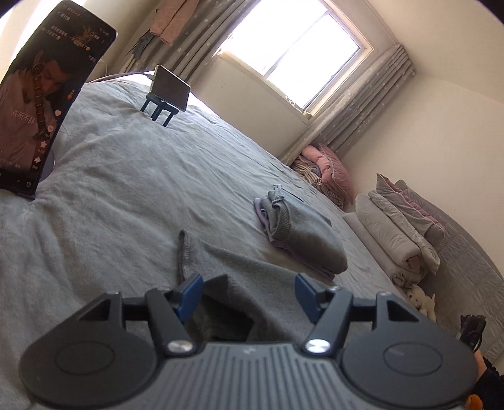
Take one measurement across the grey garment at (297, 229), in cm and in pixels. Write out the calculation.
Actual size ≈ 21.4 cm
Edges: (260, 203), (347, 264)
Size in pixels = √((347 − 260)² + (264 − 203)²) = 106 px
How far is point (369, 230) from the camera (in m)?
1.342
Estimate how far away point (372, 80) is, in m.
2.068
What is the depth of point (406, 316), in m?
0.071
